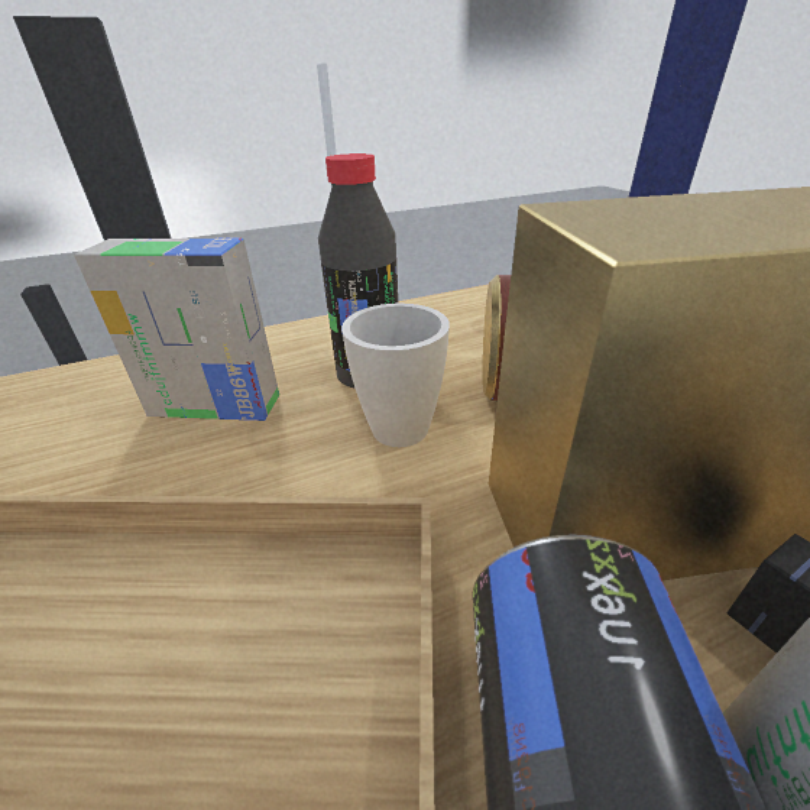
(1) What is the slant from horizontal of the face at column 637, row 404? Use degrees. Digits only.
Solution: 90
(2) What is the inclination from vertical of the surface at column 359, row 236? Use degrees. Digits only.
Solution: 23
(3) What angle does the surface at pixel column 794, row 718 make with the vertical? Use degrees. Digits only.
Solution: 0
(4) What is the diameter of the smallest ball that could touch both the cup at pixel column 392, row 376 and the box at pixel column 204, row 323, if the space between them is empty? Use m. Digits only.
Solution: 0.064
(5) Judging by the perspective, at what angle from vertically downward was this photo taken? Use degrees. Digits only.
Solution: 55
